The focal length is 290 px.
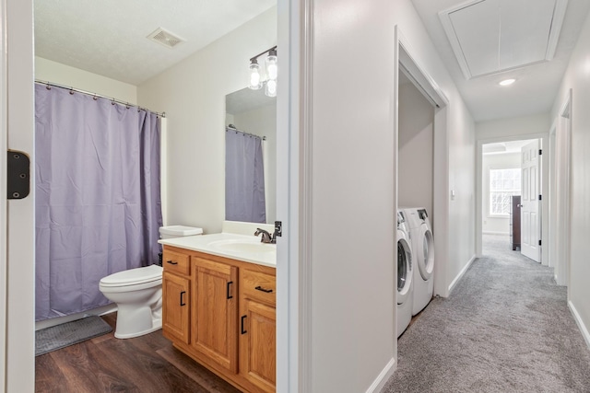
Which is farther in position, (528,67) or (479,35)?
(528,67)

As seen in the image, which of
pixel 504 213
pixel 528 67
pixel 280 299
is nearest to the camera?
pixel 280 299

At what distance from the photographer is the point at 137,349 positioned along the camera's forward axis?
2039mm

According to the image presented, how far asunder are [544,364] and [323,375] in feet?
5.44

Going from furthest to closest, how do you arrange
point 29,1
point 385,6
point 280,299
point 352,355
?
1. point 385,6
2. point 352,355
3. point 280,299
4. point 29,1

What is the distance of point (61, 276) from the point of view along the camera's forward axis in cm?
246

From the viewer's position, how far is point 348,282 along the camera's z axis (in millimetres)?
1313

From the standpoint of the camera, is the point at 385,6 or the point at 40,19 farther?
the point at 40,19

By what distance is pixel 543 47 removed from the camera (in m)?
2.49

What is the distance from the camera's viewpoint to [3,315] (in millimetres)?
495

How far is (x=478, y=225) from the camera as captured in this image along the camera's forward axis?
5.07 meters

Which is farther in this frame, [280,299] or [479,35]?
[479,35]

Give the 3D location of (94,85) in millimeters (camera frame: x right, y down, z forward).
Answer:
(-2269, -1262, 3229)

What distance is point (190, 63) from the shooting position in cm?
290

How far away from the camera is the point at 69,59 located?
290cm

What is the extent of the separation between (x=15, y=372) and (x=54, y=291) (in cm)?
252

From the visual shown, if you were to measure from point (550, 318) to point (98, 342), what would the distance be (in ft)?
12.2

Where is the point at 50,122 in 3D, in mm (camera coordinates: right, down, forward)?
(-2073, -625, 2416)

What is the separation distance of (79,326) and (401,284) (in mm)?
2732

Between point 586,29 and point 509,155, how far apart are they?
7.10 m

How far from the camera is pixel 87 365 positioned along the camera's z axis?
1.85m

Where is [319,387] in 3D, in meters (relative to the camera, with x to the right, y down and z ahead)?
(0.10, 0.76, 1.13)

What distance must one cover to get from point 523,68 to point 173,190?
12.7 feet
